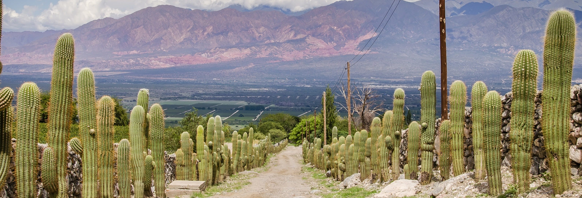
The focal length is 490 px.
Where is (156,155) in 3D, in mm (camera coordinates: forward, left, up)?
(13164, 3568, -1503)

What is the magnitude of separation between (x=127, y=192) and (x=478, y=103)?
8.11m

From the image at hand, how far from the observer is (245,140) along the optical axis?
3051 centimetres

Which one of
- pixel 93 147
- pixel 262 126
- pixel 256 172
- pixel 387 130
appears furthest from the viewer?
pixel 262 126

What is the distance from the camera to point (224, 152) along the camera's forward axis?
20.9 m

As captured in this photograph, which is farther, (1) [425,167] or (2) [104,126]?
(1) [425,167]

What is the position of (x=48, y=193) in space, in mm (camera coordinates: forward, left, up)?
(9853, 4802, -1881)

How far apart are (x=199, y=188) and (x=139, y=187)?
11.5ft

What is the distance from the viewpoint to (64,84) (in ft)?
28.7

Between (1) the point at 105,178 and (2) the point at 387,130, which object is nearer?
(1) the point at 105,178

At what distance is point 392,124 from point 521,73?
6723mm

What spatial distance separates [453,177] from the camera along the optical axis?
39.2 ft

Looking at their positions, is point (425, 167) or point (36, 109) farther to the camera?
point (425, 167)

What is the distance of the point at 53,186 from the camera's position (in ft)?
28.2

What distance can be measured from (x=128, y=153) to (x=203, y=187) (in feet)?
16.8

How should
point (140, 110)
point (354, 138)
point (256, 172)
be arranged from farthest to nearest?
point (256, 172), point (354, 138), point (140, 110)

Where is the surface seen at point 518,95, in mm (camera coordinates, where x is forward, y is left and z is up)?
(8998, -4193, 66)

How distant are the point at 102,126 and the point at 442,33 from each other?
977cm

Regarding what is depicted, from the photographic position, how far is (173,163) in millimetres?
19865

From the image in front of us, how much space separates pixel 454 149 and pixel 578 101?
3.61m

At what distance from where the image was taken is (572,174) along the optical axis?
9559 mm

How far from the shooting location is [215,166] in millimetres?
18571

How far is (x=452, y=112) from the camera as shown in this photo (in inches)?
491
